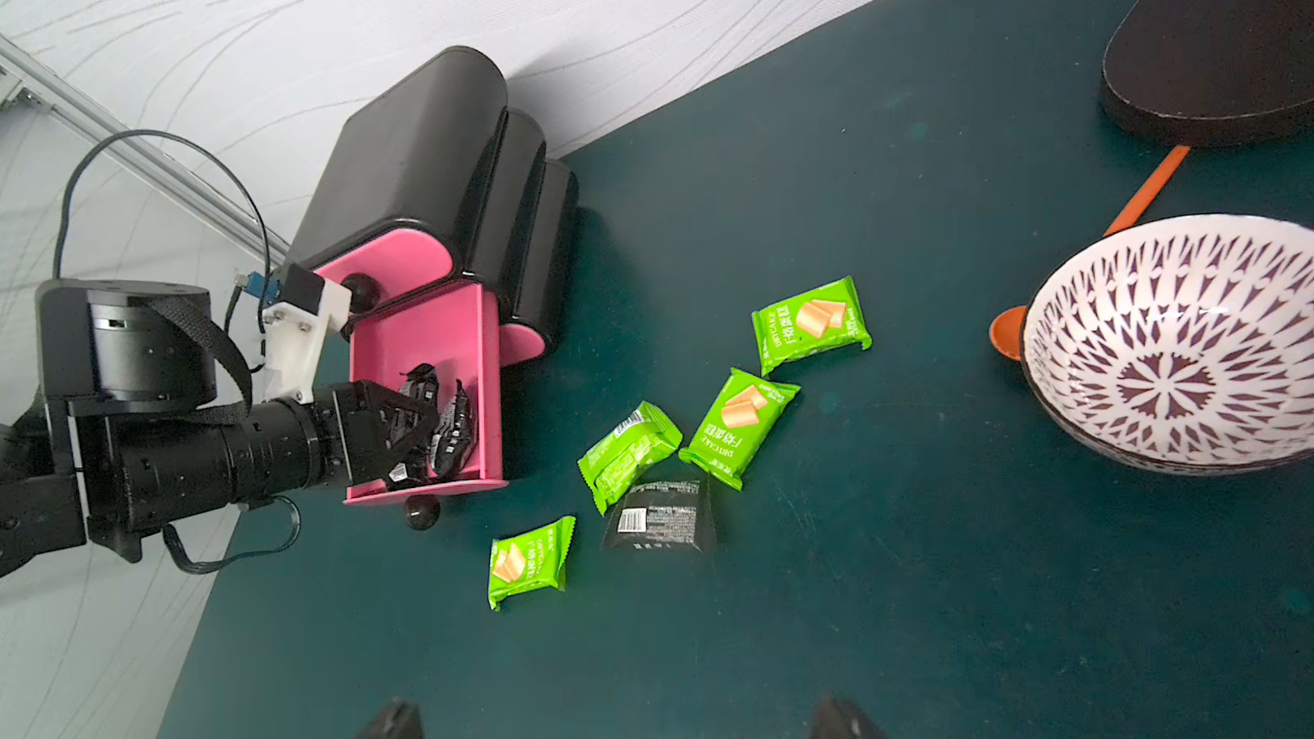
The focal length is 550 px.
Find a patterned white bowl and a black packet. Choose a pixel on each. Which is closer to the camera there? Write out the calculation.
Patterned white bowl: at (1195, 331), depth ~ 26.2 cm
Black packet: at (661, 516), depth ~ 37.0 cm
Depths: 26.2 < 37.0
Closer: patterned white bowl
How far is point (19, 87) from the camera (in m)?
0.65
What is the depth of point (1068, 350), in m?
0.28
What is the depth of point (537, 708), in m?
0.38
